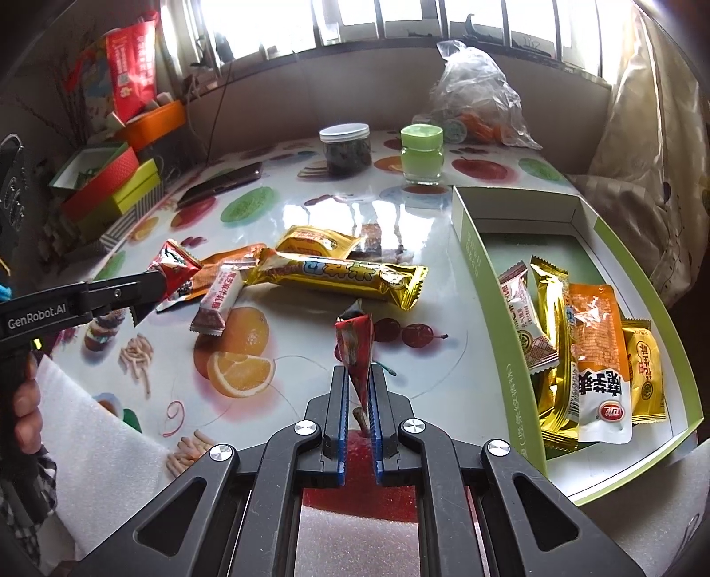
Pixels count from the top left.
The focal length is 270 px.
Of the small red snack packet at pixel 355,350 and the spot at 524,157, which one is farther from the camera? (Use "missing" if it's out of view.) the spot at 524,157
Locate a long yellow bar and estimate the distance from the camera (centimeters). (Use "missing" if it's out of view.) 341,277, 18.1 cm
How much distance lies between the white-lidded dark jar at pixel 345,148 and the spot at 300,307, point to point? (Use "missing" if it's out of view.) ~25.1 cm
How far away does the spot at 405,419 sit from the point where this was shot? ~8.1 cm
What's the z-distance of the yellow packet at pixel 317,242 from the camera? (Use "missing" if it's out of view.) ~21.5 cm
